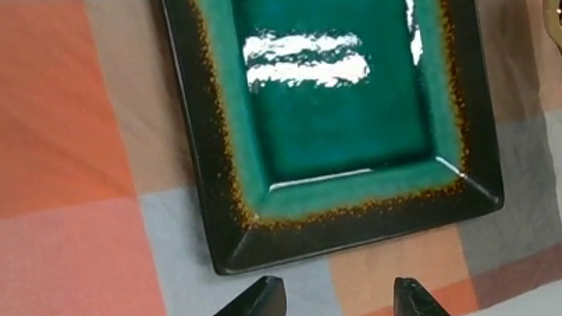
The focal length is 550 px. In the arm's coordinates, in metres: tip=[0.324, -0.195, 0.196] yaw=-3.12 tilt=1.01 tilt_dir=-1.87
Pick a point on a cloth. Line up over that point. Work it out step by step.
Cloth: pixel (67, 254)
Where the gripper would land: (207, 271)
Offset right in the picture ≈ -0.071 m
Offset up in the picture ≈ 0.011 m
Picture right, in the arm's axes = (cos(yaw), sin(yaw)) = (cos(-3.12), sin(-3.12)) = (-1.000, -0.022)
Picture up, in the arm's axes = (-sin(yaw), cos(yaw)) = (0.022, -1.000)
Move = offset right × picture right + offset up × picture up = -0.071 × (-1.000, -0.022) + 0.011 × (0.022, -1.000) = (0.071, -0.009) m
Target = tip + move = (0.324, -0.195) + (0.071, -0.009) = (0.395, -0.204) m
Length of the move = √(0.071² + (-0.009)²) = 0.072 m
Lined up before moving (within 0.02 m)? 0.072 ≥ 0.02, so no
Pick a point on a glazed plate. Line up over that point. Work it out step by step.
Glazed plate: pixel (323, 31)
Where the gripper would land: (207, 271)
Offset right in the picture ≈ 0.067 m
Offset up in the picture ≈ 0.147 m
Picture right, in the arm's axes = (cos(yaw), sin(yaw)) = (cos(-3.12), sin(-3.12)) = (-1.000, -0.022)
Picture up, in the arm's axes = (-sin(yaw), cos(yaw)) = (0.022, -1.000)
Move = offset right × picture right + offset up × picture up = 0.067 × (-1.000, -0.022) + 0.147 × (0.022, -1.000) = (-0.064, -0.148) m
Target = tip + move = (0.324, -0.195) + (-0.064, -0.148) = (0.260, -0.343) m
Length of the move = √((-0.064)² + (-0.148)²) = 0.161 m
Lined up before moving (within 0.02 m)? 0.161 ≥ 0.02, so no
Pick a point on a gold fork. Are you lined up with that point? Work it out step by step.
Gold fork: pixel (558, 0)
Where the gripper would land: (207, 271)
Offset right in the picture ≈ 0.249 m
Offset up in the picture ≈ 0.196 m
Picture right, in the arm's axes = (cos(yaw), sin(yaw)) = (cos(-3.12), sin(-3.12)) = (-1.000, -0.022)
Picture up, in the arm's axes = (-sin(yaw), cos(yaw)) = (0.022, -1.000)
Move = offset right × picture right + offset up × picture up = 0.249 × (-1.000, -0.022) + 0.196 × (0.022, -1.000) = (-0.245, -0.201) m
Target = tip + move = (0.324, -0.195) + (-0.245, -0.201) = (0.079, -0.396) m
Length of the move = √((-0.245)² + (-0.201)²) = 0.317 m
Lined up (within 0.02 m)? 0.317 ≥ 0.02, so no
